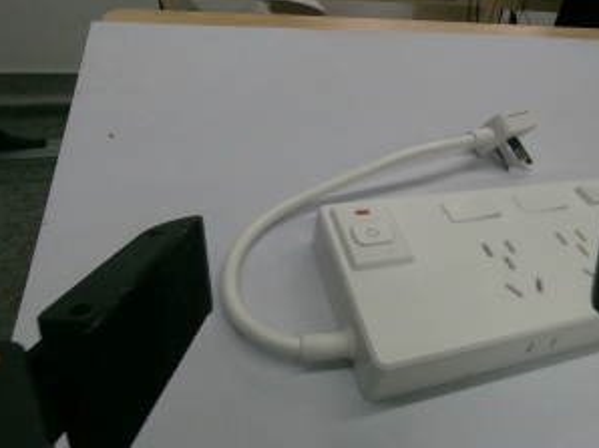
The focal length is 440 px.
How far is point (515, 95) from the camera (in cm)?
39.2
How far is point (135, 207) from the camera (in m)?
0.219
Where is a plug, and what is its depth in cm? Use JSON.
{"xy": [501, 131], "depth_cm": 28.1}
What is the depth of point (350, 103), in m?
0.332
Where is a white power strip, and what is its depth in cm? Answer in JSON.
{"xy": [457, 272], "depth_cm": 18.8}
